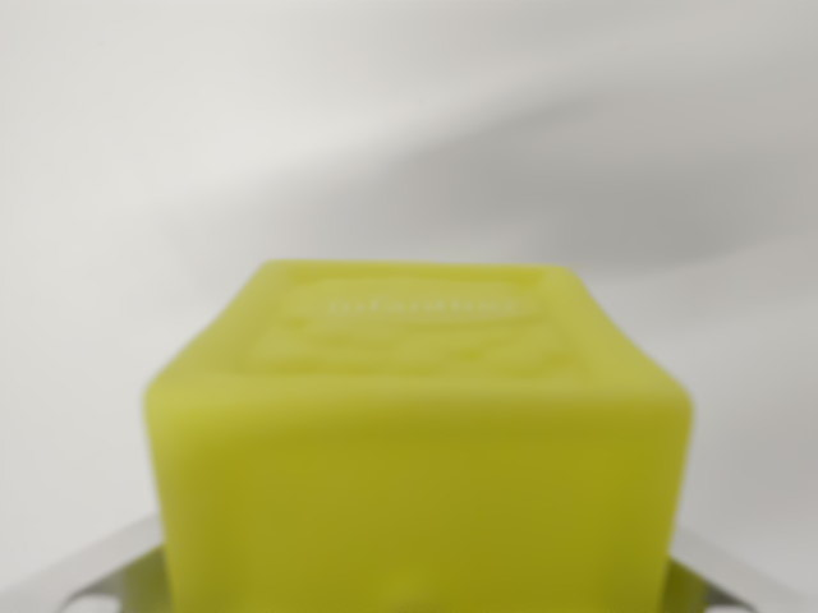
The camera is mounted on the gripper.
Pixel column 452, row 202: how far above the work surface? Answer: Its height is 0 millimetres.
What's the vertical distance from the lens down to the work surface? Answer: The camera is at 236 millimetres.
